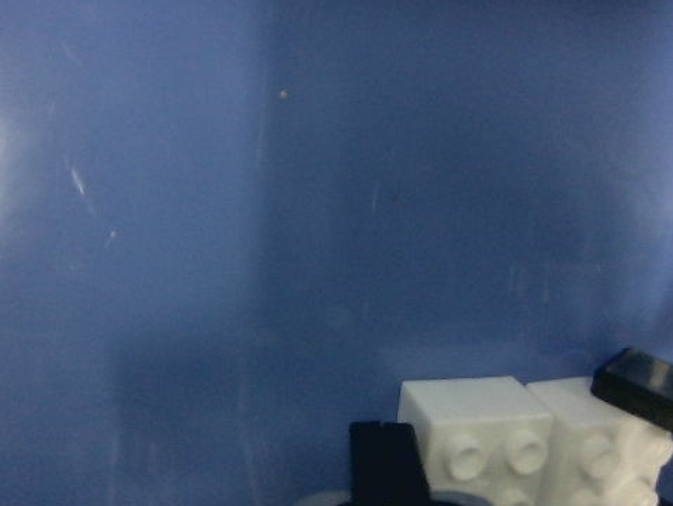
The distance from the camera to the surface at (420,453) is 15.4 centimeters.
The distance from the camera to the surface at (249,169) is 14.3 centimeters.
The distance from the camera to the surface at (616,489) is 16.5 centimeters.
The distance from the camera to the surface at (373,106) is 14.6 centimeters.
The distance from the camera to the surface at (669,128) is 16.9 centimeters.
